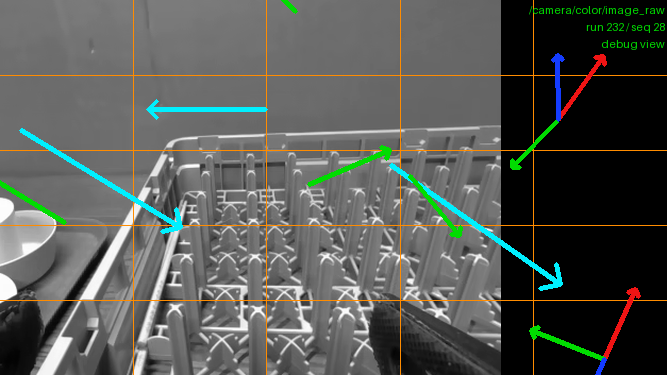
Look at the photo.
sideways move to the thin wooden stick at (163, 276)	4.2 centimeters left
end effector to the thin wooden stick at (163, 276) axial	19.8 centimeters
